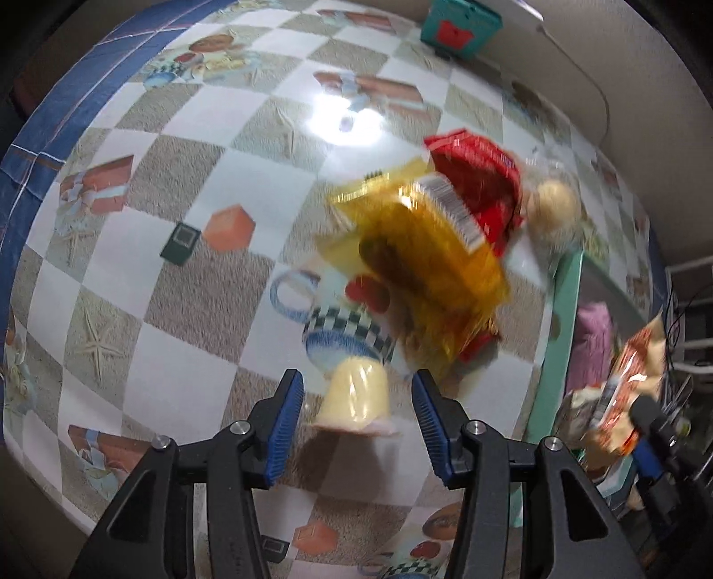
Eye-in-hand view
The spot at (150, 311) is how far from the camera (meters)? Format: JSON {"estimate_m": 0.128}
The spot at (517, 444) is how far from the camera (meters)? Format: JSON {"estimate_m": 0.070}
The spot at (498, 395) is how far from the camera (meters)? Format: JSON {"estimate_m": 0.170}
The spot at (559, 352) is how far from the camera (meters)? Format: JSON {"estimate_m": 0.165}
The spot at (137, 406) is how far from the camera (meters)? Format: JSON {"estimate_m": 0.119}
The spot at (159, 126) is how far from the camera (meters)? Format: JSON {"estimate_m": 0.136}
